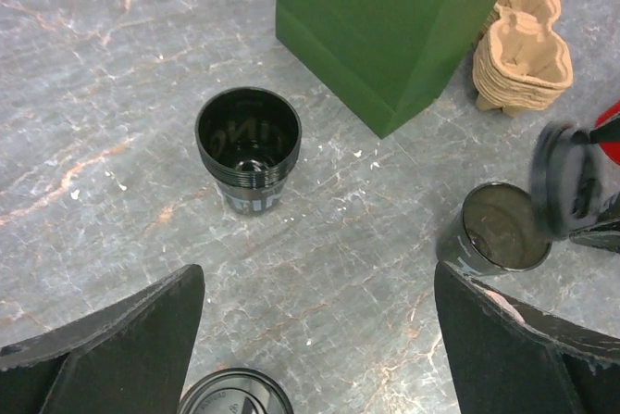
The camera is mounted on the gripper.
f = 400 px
- the open cup seen at (x=248, y=147) lateral position vs fingertips: 2.9 inches to the left
- the loose lid lateral side: Left
- the filled cup seen at (x=495, y=235) sideways correction: 7.1 inches to the right
